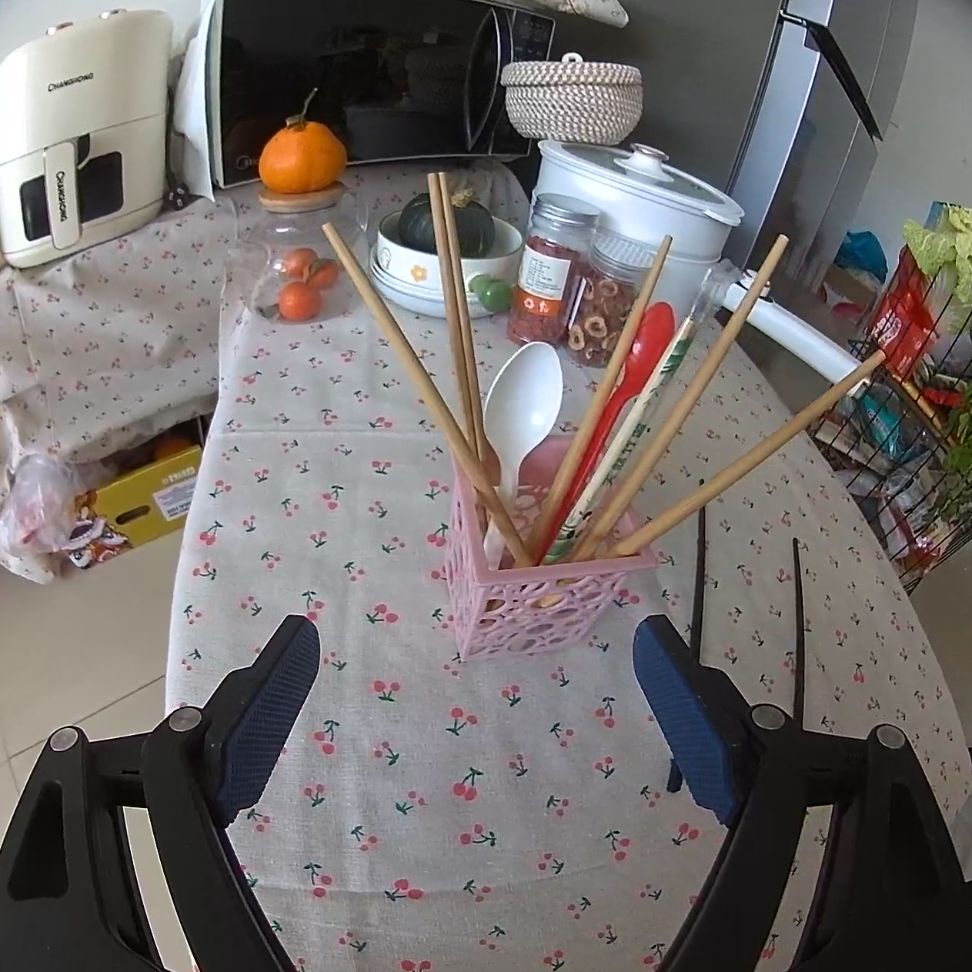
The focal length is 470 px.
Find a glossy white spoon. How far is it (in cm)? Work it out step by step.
Position in the image: (525, 408)
Opposite edges: (484, 405), (546, 436)
Apparent size = √((546 - 484)² + (436 - 405)²) = 69 px
Physical size ≈ 3.3 cm
Depth = focal length · physical size / apparent size = 470 · 3.3 / 69 = 22.5 cm
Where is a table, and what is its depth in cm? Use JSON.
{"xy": [417, 785], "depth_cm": 20.4}
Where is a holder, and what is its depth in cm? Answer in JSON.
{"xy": [540, 592], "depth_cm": 19.7}
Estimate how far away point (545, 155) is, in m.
0.396
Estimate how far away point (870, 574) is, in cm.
32.6
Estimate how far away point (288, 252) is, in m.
0.380
